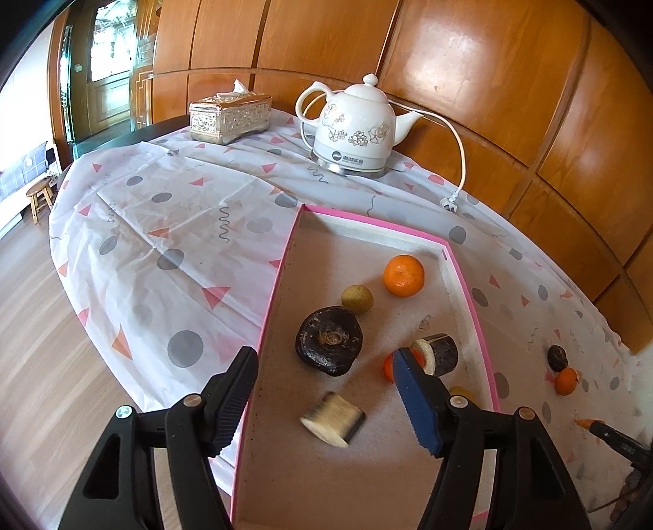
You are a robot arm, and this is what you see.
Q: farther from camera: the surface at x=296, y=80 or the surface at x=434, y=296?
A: surface at x=296, y=80
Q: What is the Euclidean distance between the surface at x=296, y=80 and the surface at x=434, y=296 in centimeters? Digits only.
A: 62.0
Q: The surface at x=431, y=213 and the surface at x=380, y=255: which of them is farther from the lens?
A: surface at x=431, y=213
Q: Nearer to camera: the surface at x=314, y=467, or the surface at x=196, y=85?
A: surface at x=314, y=467
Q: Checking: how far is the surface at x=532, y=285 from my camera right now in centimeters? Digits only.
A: 33.9
